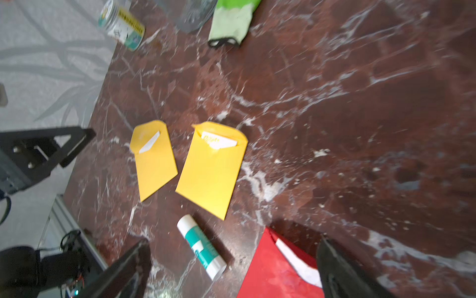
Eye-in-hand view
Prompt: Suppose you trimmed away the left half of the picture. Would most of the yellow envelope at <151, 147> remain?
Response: no

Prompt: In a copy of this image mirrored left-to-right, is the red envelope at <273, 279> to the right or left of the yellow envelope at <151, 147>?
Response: left

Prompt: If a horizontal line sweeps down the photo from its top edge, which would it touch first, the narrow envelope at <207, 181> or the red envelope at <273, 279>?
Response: the narrow envelope

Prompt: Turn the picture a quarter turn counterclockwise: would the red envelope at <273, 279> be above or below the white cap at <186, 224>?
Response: above

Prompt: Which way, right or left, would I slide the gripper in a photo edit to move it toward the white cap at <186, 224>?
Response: left

